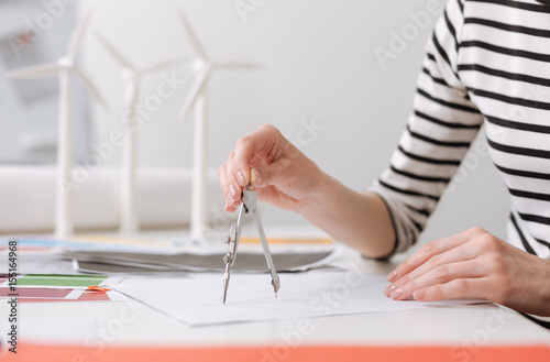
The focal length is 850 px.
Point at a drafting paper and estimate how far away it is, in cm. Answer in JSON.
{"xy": [263, 300], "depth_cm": 80.9}
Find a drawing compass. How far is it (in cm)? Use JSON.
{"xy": [237, 236], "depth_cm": 80.7}
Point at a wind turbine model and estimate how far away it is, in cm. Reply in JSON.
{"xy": [202, 125], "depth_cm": 141.9}
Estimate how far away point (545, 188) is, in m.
0.99
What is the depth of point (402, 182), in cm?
116.7
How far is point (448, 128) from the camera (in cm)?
112.7
